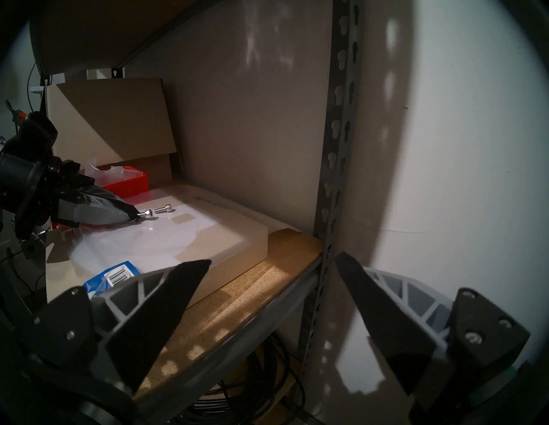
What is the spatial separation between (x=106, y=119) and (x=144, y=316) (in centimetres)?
45.9

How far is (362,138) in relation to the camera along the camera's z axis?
0.236 m

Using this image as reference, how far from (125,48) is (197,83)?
0.325 m

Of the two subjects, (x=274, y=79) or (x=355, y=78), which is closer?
(x=355, y=78)

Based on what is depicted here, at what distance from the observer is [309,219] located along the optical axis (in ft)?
1.042

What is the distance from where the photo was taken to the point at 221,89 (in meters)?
0.357

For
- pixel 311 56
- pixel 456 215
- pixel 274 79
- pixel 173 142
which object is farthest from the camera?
pixel 173 142

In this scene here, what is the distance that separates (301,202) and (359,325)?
0.218 m

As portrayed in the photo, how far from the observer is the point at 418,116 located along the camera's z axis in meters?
0.190

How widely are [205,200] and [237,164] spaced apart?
11.3 centimetres

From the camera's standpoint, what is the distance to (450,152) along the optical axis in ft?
0.589

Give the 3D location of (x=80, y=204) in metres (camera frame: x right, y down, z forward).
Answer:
(-0.195, -0.004, 0.185)

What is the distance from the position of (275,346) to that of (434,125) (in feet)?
1.727

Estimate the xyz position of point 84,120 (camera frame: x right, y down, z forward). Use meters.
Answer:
(-0.352, -0.165, 0.326)

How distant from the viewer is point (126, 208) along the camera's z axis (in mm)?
234

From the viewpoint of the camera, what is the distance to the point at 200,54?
1.188ft

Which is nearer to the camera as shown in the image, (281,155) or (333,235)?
(333,235)

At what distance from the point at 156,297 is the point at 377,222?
0.828 ft

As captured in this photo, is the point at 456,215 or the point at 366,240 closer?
the point at 456,215

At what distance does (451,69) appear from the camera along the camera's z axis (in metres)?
0.153

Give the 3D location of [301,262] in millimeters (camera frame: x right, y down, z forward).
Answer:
(35, 63, 241)

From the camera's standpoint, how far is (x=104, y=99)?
35.2 centimetres

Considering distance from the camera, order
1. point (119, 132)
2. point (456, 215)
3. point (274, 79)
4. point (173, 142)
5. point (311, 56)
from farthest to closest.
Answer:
point (173, 142) > point (119, 132) > point (274, 79) > point (311, 56) > point (456, 215)
